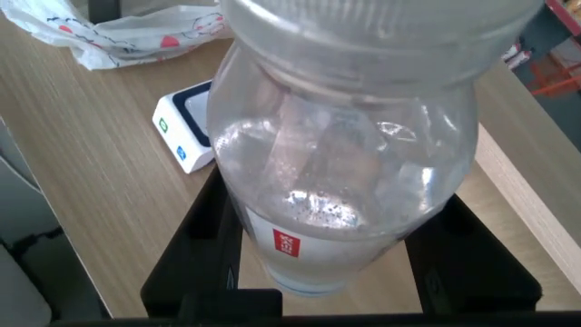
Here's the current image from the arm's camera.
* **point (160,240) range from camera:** 36 centimeters
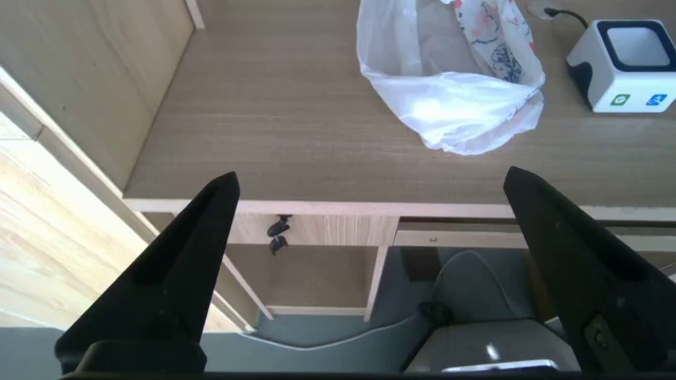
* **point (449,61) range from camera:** 50 centimeters
